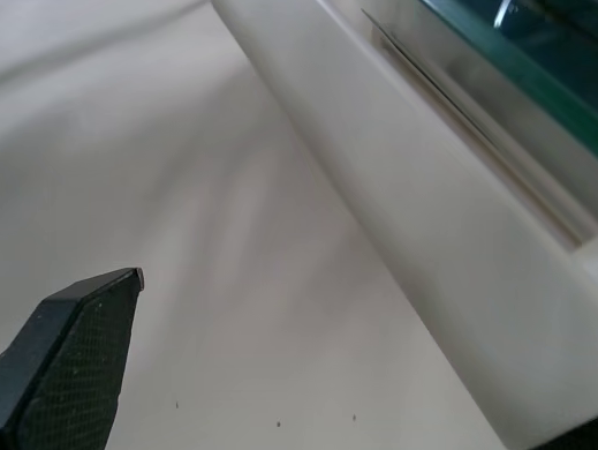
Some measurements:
extra camera distance the spot at (38, 112) compared to the spot at (424, 144) ... 0.168 m
farther from lens, the spot at (474, 302) or the spot at (204, 310) ... the spot at (204, 310)
the spot at (346, 134) distance to camera ... 0.088 m
z offset the spot at (194, 219) from the spot at (555, 407) ... 0.141 m
point-to-point distance the spot at (194, 219)–the spot at (346, 134) ... 0.134 m
dist the spot at (204, 310) to the spot at (474, 302) ... 0.130 m
